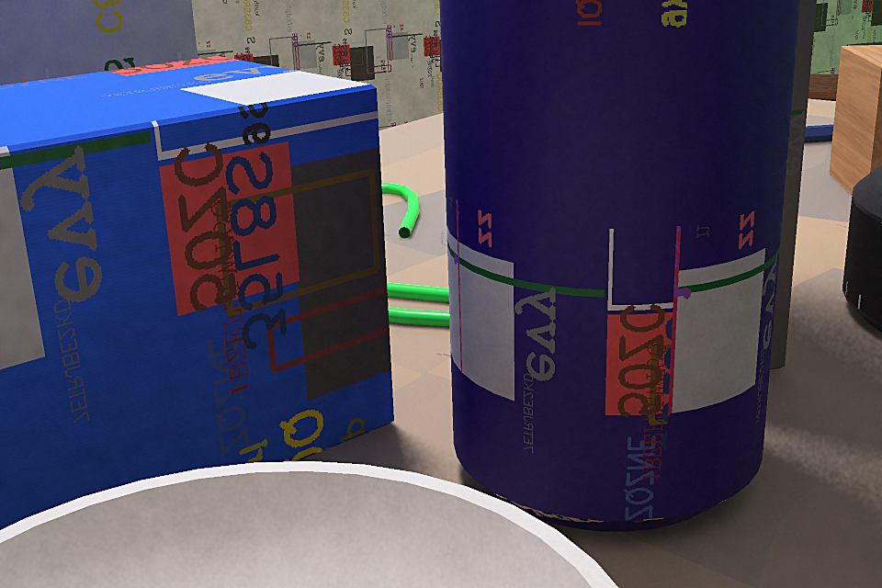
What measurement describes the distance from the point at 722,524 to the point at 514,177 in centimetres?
7.6

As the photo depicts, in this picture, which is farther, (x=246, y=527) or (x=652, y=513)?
(x=652, y=513)

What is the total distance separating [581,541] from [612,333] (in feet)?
0.138

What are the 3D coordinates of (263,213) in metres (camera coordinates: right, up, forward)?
(-0.033, 0.015, 0.204)

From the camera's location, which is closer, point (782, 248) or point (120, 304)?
point (120, 304)

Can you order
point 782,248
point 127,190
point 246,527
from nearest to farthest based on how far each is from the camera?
point 246,527
point 127,190
point 782,248

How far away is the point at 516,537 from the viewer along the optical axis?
0.148 meters

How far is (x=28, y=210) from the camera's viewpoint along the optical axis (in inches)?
6.88

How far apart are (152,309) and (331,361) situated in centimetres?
4.3

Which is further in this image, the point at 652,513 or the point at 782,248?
the point at 782,248

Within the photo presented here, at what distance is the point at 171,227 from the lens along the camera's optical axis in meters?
0.192

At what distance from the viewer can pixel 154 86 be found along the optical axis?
21.9 cm

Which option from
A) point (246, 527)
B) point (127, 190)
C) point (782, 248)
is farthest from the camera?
point (782, 248)

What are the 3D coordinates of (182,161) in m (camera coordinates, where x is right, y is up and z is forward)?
(-0.045, 0.023, 0.190)

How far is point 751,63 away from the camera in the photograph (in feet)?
0.549

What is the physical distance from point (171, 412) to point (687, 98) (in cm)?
10.8

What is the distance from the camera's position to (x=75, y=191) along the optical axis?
0.588ft

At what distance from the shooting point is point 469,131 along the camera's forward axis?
0.180 metres

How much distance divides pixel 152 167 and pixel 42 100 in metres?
0.037

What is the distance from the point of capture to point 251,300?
0.207 meters

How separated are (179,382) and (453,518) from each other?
70mm

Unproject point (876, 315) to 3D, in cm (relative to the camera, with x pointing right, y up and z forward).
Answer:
(11.0, -0.5, 27.3)

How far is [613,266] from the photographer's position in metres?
0.173
